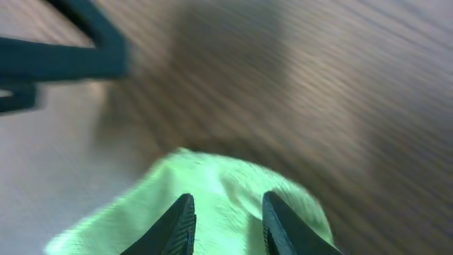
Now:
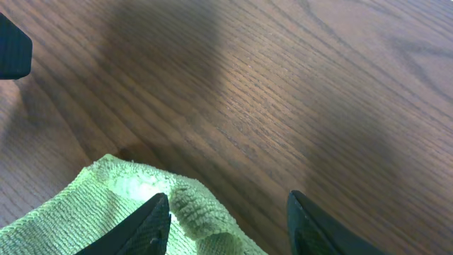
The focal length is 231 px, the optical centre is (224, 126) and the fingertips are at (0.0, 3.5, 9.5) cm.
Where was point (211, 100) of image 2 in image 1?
[278, 96]
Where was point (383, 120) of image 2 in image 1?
out of view
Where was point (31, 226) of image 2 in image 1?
[121, 210]
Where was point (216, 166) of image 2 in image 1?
[283, 160]
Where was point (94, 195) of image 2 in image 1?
[170, 185]
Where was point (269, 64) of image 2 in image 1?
[341, 55]
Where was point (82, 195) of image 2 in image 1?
[160, 185]
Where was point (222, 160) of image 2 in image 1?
[290, 155]
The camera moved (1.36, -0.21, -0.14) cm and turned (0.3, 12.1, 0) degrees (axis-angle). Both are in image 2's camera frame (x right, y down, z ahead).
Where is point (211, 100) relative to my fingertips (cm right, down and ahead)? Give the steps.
In image 1: (278, 96)
Lens distortion: small
Without the rotation = (278, 96) rotated by (-0.3, -12.1, 0) degrees = (228, 98)
Shift in x = 228 − 211 = 17 px
Pixels from centre = 228 − 224 = 4 px
Depth = (focal length × move right − pixels from centre × move ahead) / shift = (231 × 1.36 − 4 × (-0.14)) / 17 = (314.16 − (-0.56)) / 17 = 314.72 / 17 = 18.5 cm
Right of the camera = (x − centre x) × depth / focal length = (211 − 224) × 18.5 / 231 = -1.0 cm
Down from the camera = (y − centre y) × depth / focal length = (100 − 126) × 18.5 / 231 = -2.1 cm
From the fingertips = (right, down, depth) − fingertips = (-1.0, -2.1, 18.5) − (0.0, 3.5, 9.5) = (-1.0, -5.6, 9.0) cm
Between the fingers? no
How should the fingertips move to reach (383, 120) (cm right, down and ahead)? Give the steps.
In image 1: out of view, so can't triangulate
Depth by eye ≈ 18.4 cm
Right of the camera = (x − centre x) × depth / focal length = (383 − 224) × 18.4 / 231 = 12.7 cm
Down from the camera = (y − centre y) × depth / focal length = (120 − 126) × 18.4 / 231 = -0.5 cm
From the fingertips = (right, down, depth) − fingertips = (12.7, -0.5, 18.4) − (0.0, 3.5, 9.5) = (12.7, -4.0, 8.9) cm
Between the fingers? no
